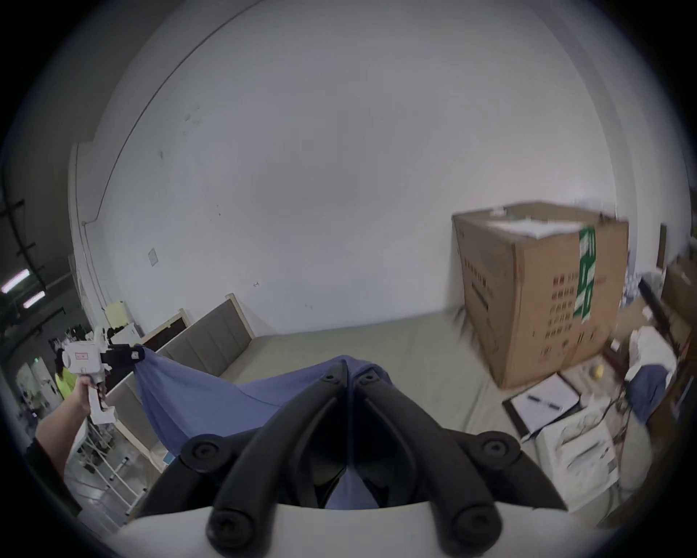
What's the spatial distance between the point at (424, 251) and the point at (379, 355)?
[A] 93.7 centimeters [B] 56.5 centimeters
B
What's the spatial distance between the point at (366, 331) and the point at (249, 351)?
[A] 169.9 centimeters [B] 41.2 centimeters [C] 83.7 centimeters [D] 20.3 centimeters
C
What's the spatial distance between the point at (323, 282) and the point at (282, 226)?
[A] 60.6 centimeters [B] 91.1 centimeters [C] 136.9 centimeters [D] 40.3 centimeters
D
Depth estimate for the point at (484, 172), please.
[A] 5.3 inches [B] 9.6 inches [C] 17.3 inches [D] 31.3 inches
D
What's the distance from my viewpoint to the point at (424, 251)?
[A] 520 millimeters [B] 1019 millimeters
B
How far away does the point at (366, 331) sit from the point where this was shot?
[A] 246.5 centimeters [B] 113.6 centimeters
B
